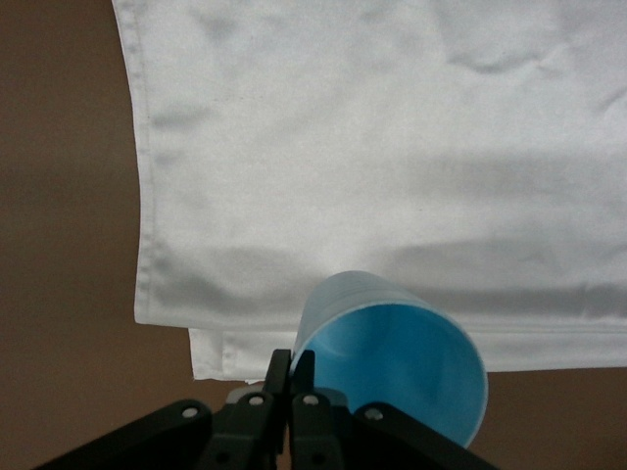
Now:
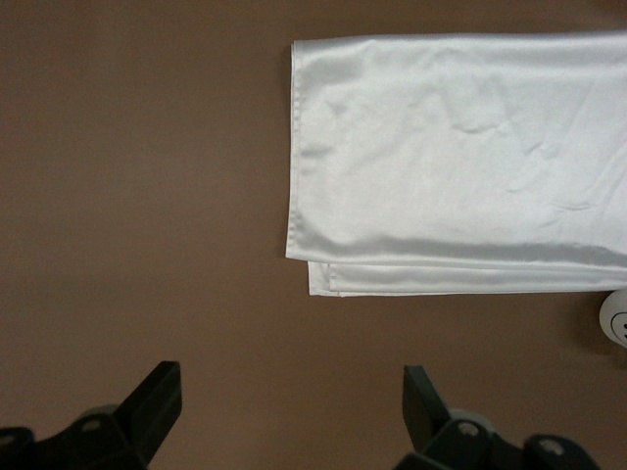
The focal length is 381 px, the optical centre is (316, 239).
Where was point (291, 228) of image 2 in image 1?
[143, 268]
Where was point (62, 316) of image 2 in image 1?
out of view
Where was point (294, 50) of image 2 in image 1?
out of view
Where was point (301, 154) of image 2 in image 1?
[152, 123]
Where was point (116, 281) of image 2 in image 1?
out of view
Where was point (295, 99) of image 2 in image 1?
[122, 6]
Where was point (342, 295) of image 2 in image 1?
[249, 380]
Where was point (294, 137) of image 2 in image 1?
[135, 90]
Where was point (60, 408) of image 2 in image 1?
out of view
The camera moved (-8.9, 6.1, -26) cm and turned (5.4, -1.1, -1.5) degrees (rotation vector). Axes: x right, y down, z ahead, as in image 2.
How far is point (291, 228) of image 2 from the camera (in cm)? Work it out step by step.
Same point in image 1: (143, 268)
Lens distortion: small
Without the rotation = (143, 268) rotated by (-5.4, 1.1, 1.5) degrees = (149, 300)
Parallax in x = 149 − 291 = -142 px
Pixels from centre = 149 − 316 = -167 px
Depth = (focal length × move right − pixels from centre × move ahead) ÷ parallax = (381 × (-8.9) − (-167) × (-26)) ÷ (-142) = (-3390.9 − 4342) ÷ (-142) = -7732.9 ÷ (-142) = 54.5 cm
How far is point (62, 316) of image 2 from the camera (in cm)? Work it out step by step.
Same point in image 1: out of view, so can't triangulate
Depth by eye ≈ 57.9 cm
